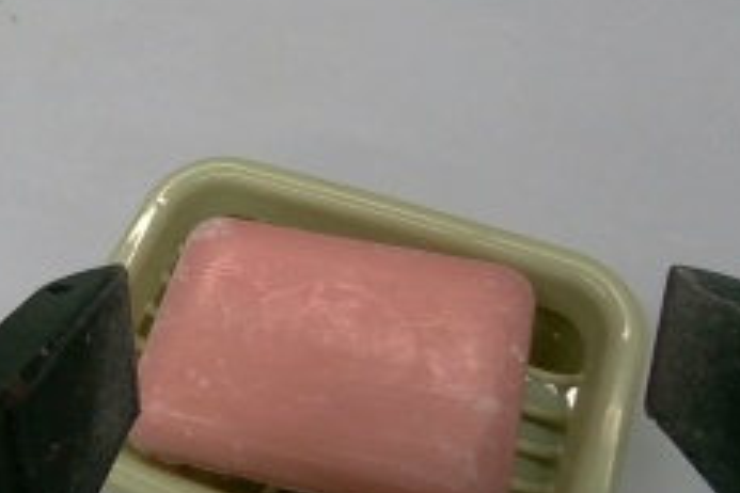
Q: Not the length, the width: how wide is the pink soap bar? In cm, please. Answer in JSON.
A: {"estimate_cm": 5.1}
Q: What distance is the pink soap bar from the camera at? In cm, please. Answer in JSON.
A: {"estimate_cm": 13.5}
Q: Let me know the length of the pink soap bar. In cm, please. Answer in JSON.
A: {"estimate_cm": 7.5}
